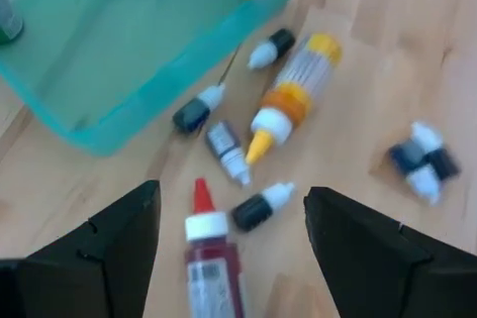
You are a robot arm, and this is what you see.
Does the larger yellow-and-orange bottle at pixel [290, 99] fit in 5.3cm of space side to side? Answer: Yep
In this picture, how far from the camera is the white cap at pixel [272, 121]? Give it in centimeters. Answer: 22.8cm
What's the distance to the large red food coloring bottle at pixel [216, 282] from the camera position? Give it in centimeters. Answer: 18.4cm
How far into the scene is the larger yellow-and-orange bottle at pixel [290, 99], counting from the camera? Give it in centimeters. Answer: 23.2cm
